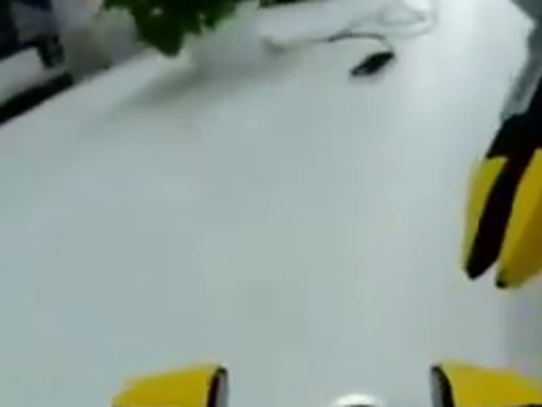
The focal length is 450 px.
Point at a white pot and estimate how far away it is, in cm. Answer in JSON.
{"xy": [228, 49], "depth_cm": 76.5}
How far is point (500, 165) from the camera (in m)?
0.164
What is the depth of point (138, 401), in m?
0.083
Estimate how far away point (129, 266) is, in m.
0.296
